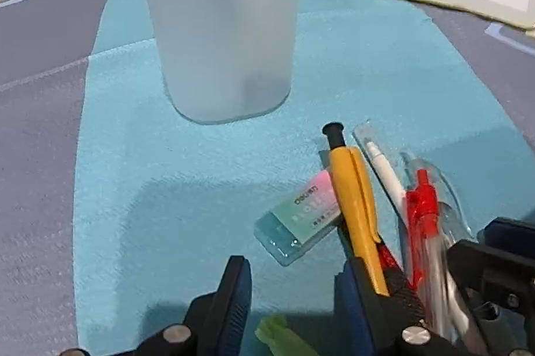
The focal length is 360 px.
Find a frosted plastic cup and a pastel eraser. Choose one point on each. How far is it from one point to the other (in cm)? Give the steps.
Frosted plastic cup: at (225, 19), depth ≈ 12.6 cm
Pastel eraser: at (299, 219), depth ≈ 13.7 cm
Gap in the image plane ≈ 8.2 cm
Depth gap = 13.7 − 12.6 = 1.1 cm
Straight-line distance = √(gap in the image plane² + depth gap²) = √(8.2² + 1.1²) = 8.3 cm
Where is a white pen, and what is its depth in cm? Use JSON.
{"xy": [387, 176], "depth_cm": 16.0}
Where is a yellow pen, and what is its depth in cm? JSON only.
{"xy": [354, 205], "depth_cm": 13.6}
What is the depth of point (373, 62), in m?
0.212
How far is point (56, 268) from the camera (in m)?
0.123
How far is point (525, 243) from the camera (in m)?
0.124
